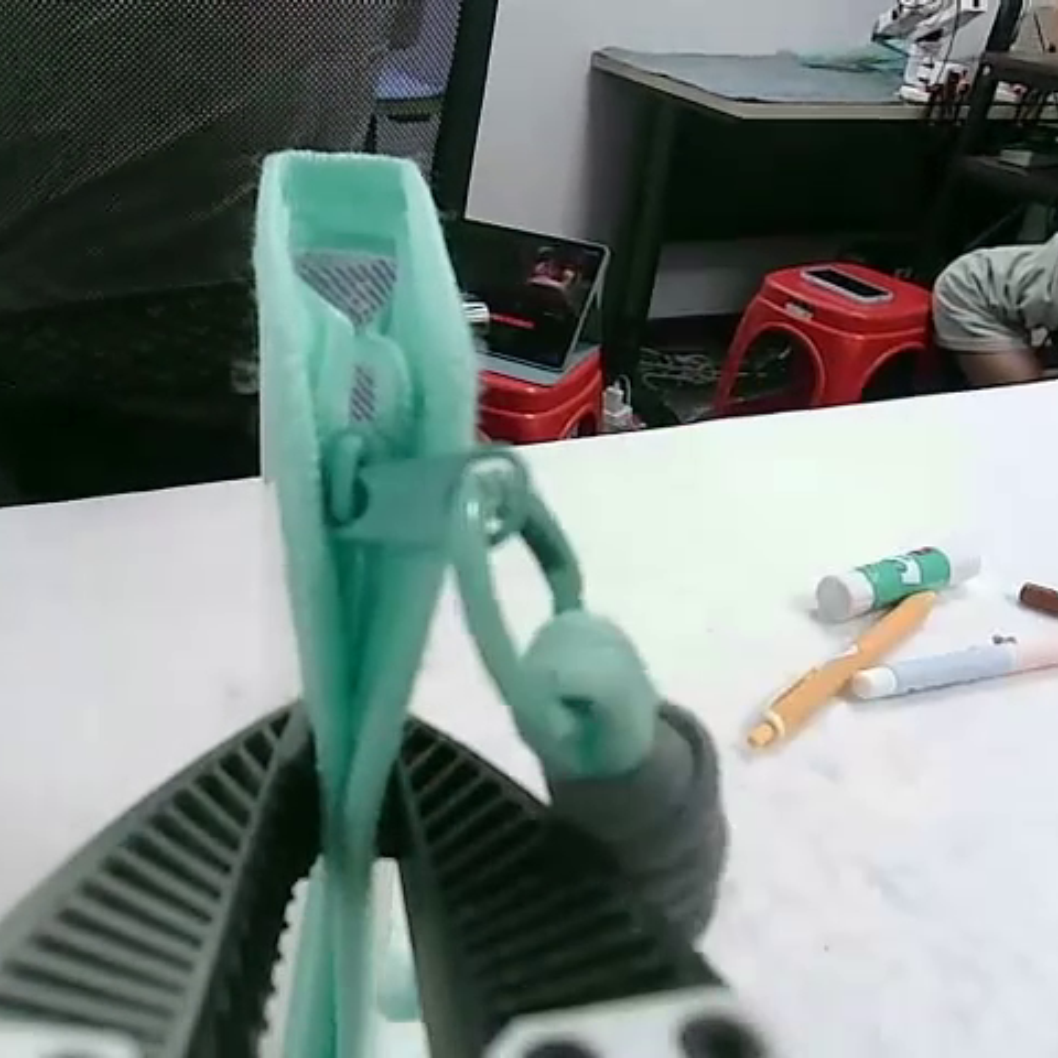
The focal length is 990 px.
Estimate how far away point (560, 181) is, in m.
2.57
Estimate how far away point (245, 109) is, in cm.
84.2
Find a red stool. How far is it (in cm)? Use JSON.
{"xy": [854, 318], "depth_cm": 226.6}
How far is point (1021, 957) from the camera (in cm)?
29.1
